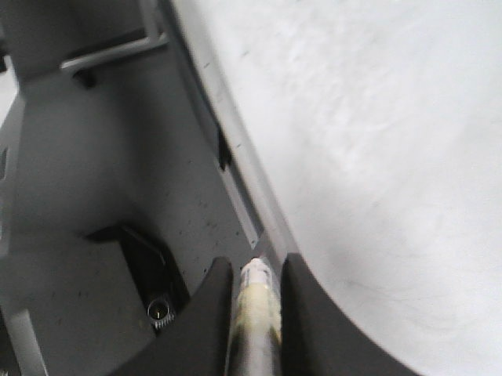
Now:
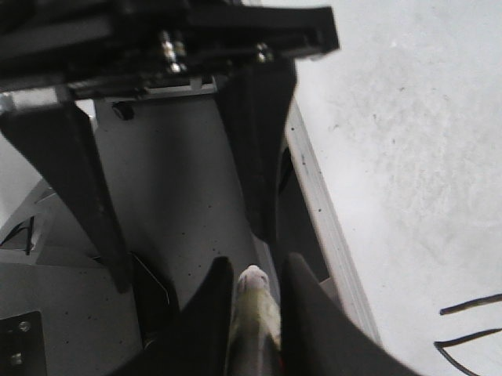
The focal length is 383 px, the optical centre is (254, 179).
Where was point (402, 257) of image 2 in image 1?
[315, 175]
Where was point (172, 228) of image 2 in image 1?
[156, 190]
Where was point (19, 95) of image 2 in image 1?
out of view
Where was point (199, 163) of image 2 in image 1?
[171, 121]
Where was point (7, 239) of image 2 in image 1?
out of view
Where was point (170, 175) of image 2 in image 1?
[145, 138]
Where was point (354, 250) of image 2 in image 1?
[274, 177]
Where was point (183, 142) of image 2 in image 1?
[151, 102]
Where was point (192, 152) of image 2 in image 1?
[162, 111]
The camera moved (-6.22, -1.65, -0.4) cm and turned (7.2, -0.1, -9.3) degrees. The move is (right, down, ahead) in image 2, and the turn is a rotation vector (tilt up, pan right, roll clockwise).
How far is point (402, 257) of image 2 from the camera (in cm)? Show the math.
In image 1: (315, 175)
Lens distortion: small
With the camera's turn undone = (315, 175) rotated by (-7.2, 0.1, 9.3) degrees = (312, 233)
Parallax in x = 312 − 402 = -90 px
Pixels from centre = 312 − 254 = 58 px
Depth = (focal length × move right − pixels from centre × move ahead) ÷ parallax = (383 × (-6.22) − 58 × (-0.4)) ÷ (-90) = (-2382.26 − (-23.2)) ÷ (-90) = -2359.06 ÷ (-90) = 26.2 cm
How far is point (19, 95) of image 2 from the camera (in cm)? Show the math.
In image 1: out of view, so can't triangulate
Estimated depth ≈ 11.3 cm
